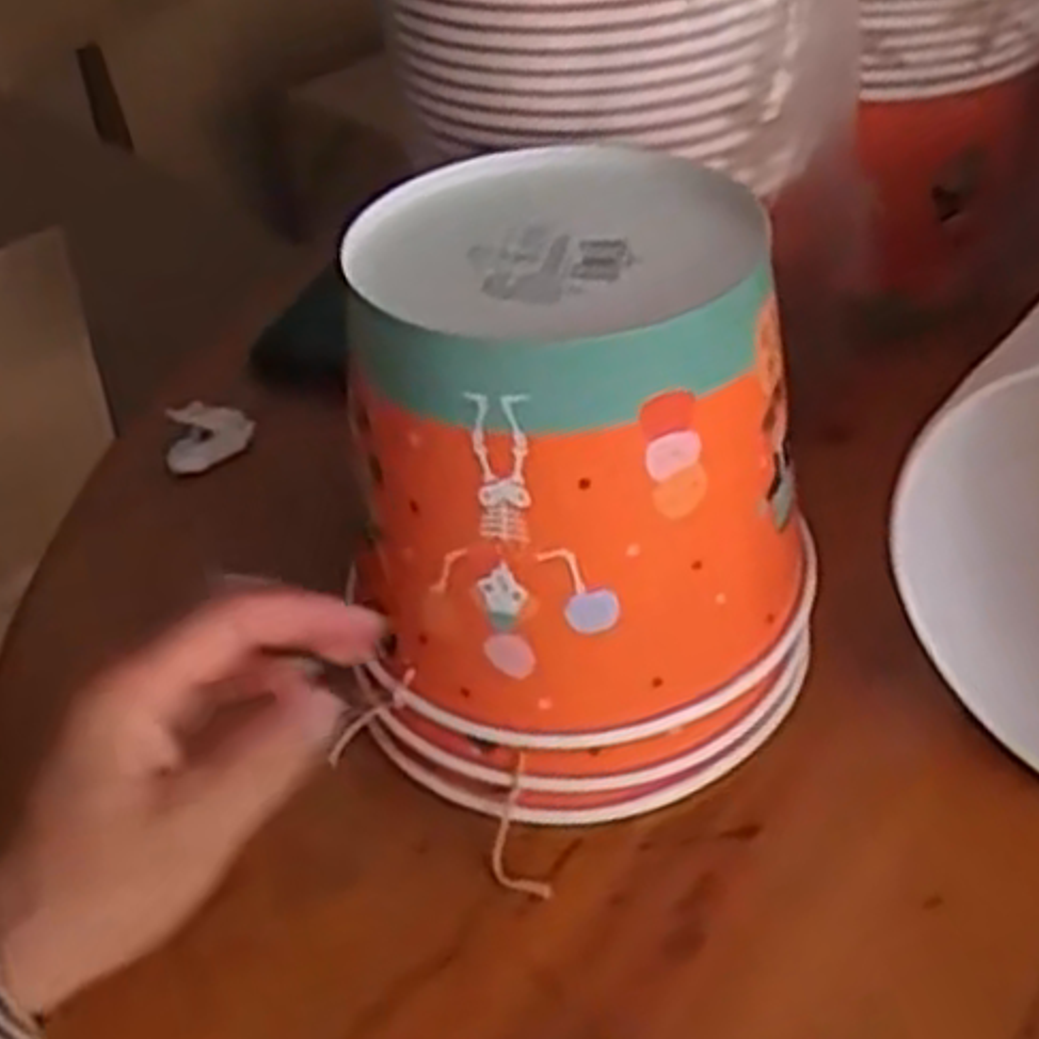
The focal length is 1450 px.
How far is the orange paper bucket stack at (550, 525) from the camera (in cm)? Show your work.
Edges: (576, 144), (576, 824)
True size: about 22.2 cm
Apparent size = 824 - 144 = 680 px
Distance from the camera = focal length * true size / apparent size = 1450 * 22.2 / 680 = 47.3 cm
